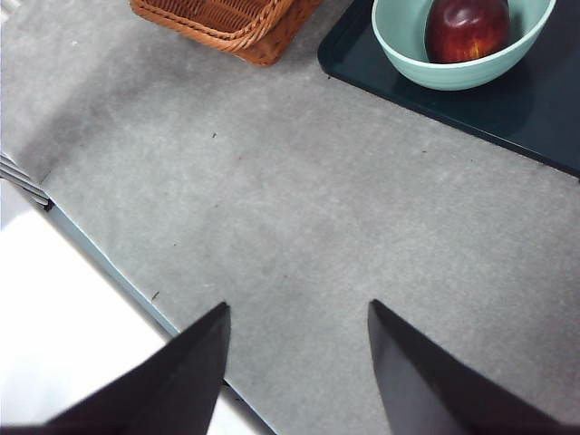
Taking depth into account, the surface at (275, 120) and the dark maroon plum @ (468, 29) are 17.2 cm apart.
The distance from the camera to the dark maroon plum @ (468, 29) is 28.0 cm.
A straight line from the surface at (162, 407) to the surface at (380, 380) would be 5.7 cm long.
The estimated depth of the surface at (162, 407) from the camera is 7.6 cm.
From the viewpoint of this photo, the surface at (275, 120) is 37.7 cm away.
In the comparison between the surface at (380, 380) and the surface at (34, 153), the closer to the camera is the surface at (380, 380).
